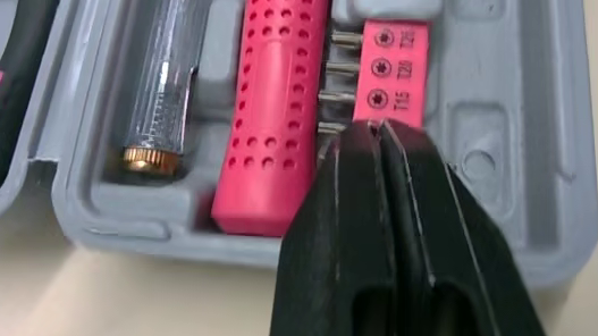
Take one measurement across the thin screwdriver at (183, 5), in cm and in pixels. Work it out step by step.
Actual span ≈ 1.3 cm
Opposite edges: (160, 1), (207, 10)
Span in pixels = √((207 − 160)² + (10 − 1)²) = 48 px
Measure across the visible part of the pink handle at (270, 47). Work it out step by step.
Actual span ≈ 2.1 cm
Opposite edges: (242, 43), (321, 55)
Span in pixels = √((321 − 242)² + (55 − 43)²) = 80 px
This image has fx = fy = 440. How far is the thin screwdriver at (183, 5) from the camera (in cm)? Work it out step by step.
Distance from the camera = focal length × actual span ÷ span in pixels = 440 × 1.3 ÷ 48 = 11.9 cm
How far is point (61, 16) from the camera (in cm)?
11.5
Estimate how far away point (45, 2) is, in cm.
11.9
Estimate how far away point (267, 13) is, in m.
0.11
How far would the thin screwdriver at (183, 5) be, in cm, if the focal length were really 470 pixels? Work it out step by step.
Distance from the camera = focal length × actual span ÷ span in pixels = 470 × 1.3 ÷ 48 = 12.7 cm
